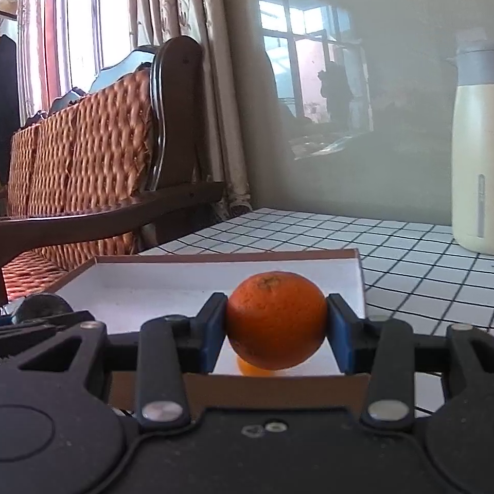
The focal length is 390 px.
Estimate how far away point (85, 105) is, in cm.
102.3
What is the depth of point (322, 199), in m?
0.771
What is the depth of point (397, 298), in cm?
37.9
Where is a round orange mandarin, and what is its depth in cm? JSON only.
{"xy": [278, 318], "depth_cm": 11.9}
